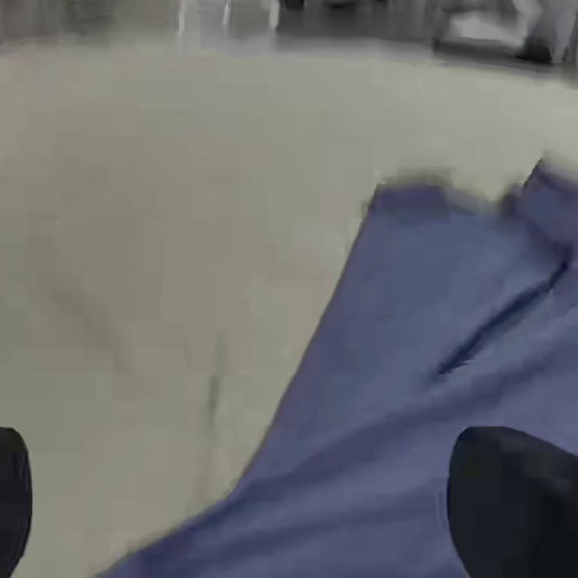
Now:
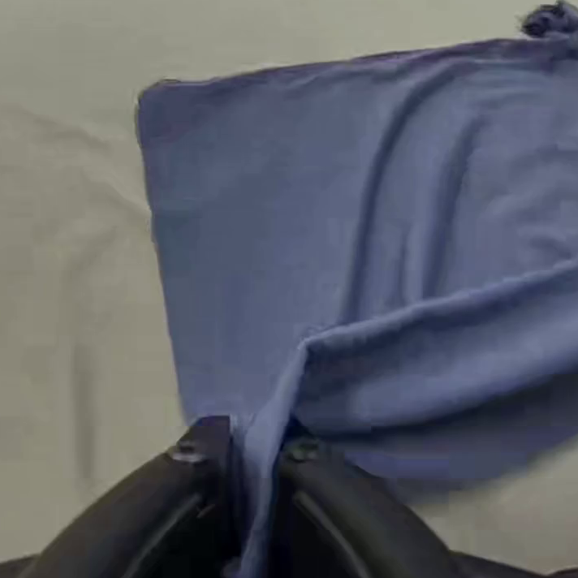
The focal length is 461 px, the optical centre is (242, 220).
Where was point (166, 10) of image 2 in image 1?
[299, 116]
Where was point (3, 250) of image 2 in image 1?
[158, 249]
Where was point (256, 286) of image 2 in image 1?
[350, 307]
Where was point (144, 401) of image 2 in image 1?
[257, 363]
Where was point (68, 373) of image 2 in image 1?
[201, 335]
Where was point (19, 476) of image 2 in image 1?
[142, 396]
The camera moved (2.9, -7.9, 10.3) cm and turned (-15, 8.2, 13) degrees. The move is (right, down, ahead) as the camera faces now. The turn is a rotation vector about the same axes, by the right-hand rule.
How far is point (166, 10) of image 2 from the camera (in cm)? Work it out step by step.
In image 1: (299, 116)
Lens distortion: too large to triangulate
Estimated depth ≈ 52.0 cm
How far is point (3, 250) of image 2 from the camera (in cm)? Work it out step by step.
In image 1: (158, 249)
Lens distortion: too large to triangulate
Estimated depth ≈ 30.2 cm
